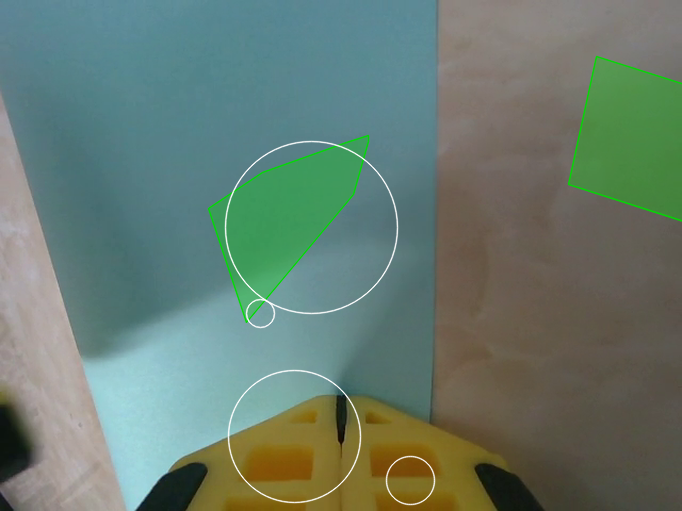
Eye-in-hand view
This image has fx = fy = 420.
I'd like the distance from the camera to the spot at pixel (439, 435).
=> About 7.2 centimeters.
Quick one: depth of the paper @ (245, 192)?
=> About 9.5 centimeters.
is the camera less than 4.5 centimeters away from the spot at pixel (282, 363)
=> No.
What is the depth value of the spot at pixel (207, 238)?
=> About 10.7 centimeters.
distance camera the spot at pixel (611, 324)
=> About 6.0 centimeters.
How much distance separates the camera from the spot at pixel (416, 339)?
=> About 7.9 centimeters.
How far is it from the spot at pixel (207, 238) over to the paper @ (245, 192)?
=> About 2.0 centimeters.
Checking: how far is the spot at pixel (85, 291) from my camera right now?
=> About 16.3 centimeters.
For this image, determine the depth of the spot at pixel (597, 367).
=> About 6.2 centimeters.
